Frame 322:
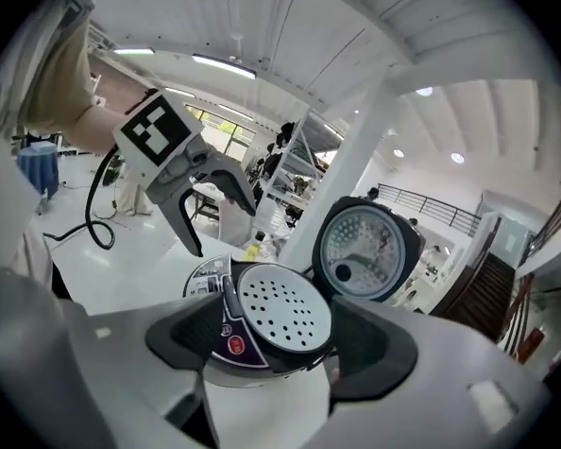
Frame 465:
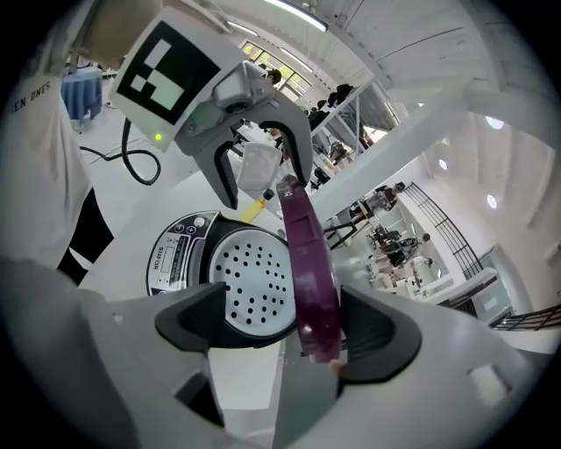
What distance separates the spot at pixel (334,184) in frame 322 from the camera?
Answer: 118.2 cm
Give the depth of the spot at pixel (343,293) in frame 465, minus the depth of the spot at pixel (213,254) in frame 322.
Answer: -48.8 cm
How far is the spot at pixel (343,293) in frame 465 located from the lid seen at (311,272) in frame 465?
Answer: 2.8 cm
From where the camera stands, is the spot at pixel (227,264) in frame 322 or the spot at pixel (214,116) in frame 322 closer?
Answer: the spot at pixel (227,264) in frame 322
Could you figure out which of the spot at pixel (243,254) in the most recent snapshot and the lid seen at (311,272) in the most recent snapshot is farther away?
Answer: the spot at pixel (243,254) in the most recent snapshot
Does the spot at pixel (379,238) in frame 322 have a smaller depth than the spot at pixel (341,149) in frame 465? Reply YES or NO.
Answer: YES
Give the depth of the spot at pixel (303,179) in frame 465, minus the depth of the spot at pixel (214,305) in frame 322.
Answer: 7.7 cm
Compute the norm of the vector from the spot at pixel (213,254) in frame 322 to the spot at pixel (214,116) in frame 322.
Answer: 561.2 cm
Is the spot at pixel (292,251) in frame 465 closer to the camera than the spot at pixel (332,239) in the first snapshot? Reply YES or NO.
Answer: YES
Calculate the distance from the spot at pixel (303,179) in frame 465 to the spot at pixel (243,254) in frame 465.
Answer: 23.8 cm
